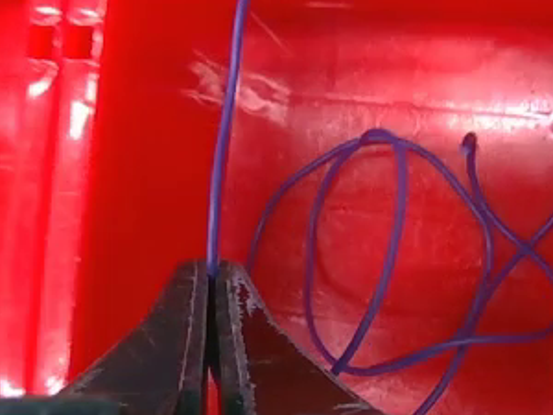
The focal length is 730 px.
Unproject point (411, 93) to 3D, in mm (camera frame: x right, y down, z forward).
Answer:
(37, -31, 202)

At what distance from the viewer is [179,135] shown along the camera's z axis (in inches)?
7.34

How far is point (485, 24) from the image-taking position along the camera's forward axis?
0.194 meters

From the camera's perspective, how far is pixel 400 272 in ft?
0.670

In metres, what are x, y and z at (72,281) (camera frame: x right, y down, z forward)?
(-0.043, 0.016, 0.151)

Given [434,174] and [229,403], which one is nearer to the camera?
[229,403]

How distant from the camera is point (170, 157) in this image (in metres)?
0.182

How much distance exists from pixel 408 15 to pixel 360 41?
0.052 ft

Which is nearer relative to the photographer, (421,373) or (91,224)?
(91,224)

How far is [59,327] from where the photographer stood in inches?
5.98

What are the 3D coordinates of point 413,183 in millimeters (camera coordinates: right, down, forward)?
(37, -7, 202)

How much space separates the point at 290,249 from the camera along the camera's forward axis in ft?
0.697

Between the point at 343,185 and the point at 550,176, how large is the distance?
54mm

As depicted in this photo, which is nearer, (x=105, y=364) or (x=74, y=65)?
(x=105, y=364)

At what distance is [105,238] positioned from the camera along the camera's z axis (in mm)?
158

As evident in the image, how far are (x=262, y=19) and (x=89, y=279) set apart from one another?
9.5 cm

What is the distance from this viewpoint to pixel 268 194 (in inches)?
8.41

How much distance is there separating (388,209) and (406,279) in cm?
2.0

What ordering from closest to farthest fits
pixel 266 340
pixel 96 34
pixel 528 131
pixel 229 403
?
pixel 229 403 → pixel 266 340 → pixel 96 34 → pixel 528 131

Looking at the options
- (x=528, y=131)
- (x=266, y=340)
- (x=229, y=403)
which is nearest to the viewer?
(x=229, y=403)

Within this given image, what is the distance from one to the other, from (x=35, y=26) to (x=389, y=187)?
103 millimetres

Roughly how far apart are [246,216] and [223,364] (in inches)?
4.94

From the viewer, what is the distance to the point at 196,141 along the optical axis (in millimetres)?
195
